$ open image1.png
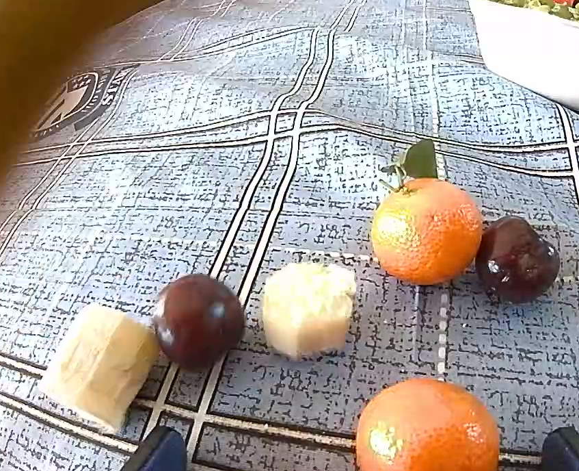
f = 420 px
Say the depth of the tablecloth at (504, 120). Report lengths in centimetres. around 19.9 cm
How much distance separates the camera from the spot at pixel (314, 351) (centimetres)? around 11.8 cm
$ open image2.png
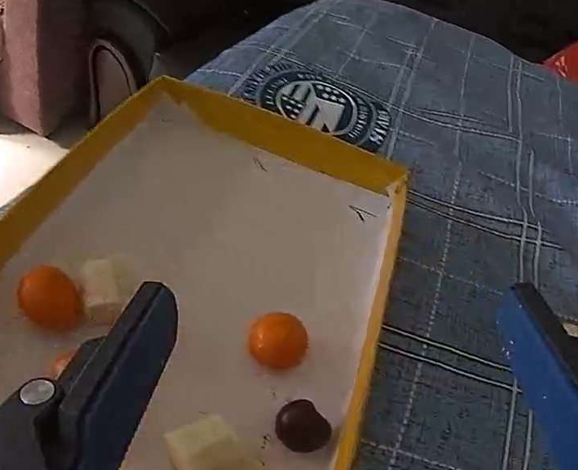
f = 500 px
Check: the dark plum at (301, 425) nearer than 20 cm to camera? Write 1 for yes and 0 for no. 0
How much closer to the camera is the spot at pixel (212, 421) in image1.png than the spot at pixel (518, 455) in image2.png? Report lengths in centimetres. 16.0 cm
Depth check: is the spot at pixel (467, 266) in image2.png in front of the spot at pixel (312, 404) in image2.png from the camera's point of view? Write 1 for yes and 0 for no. 0
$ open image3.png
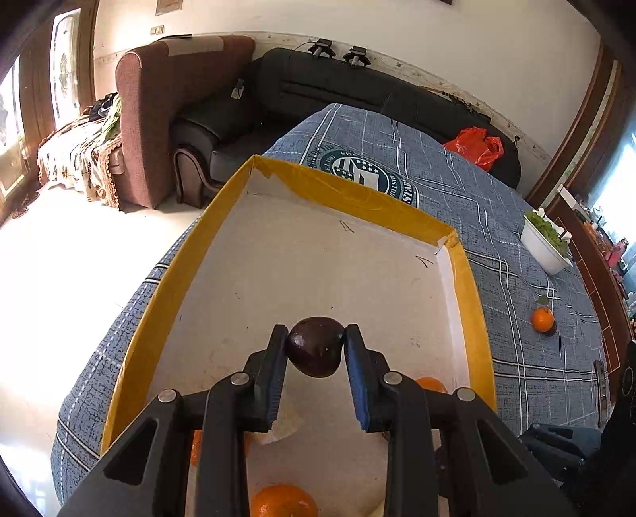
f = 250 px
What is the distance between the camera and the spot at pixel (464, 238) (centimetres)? around 30.2 cm
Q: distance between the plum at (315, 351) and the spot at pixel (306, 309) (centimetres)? around 7.3 cm
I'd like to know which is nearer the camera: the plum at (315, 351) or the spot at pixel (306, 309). the plum at (315, 351)
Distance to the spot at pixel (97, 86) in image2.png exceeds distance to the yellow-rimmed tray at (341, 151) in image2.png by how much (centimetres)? around 105.3 cm
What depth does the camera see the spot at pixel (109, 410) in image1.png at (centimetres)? around 10.6 cm
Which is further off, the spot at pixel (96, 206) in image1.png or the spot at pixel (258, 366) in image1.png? the spot at pixel (96, 206) in image1.png
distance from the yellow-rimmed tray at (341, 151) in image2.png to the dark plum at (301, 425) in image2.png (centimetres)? around 23.4 cm
